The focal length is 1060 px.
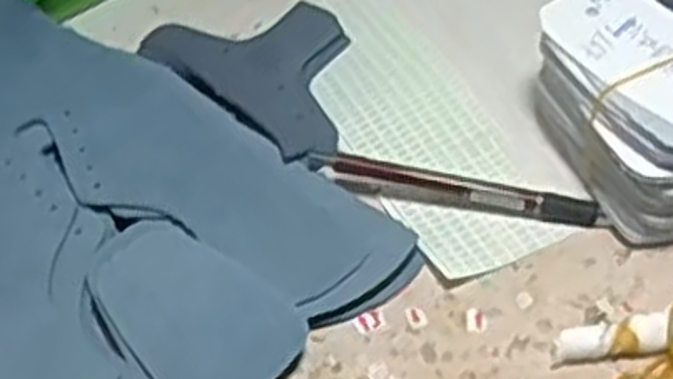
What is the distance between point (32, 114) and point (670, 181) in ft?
0.993

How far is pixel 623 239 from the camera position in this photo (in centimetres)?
47.0

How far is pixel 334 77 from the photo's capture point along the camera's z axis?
553mm

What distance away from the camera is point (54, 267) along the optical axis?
466mm

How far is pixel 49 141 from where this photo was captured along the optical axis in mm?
519

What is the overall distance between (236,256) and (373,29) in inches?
6.69

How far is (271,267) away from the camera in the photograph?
0.456 metres

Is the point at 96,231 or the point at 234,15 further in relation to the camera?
the point at 234,15

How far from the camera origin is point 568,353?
0.433 m

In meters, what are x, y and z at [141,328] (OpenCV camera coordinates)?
(-0.082, 0.058, 0.442)

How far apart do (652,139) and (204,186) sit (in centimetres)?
19.6

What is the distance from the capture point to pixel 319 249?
465 mm

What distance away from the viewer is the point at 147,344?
43.6 centimetres

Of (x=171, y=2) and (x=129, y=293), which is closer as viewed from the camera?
(x=129, y=293)

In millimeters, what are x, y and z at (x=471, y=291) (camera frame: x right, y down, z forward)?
(58, 44, 462)

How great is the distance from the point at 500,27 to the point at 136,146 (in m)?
0.197

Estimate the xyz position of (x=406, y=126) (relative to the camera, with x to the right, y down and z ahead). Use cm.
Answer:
(3.4, -3.1, 52.9)

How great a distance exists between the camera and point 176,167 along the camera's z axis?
0.500 metres

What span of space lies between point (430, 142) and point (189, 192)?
0.393 feet

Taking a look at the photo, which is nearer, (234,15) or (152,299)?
(152,299)

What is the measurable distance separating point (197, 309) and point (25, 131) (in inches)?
5.81
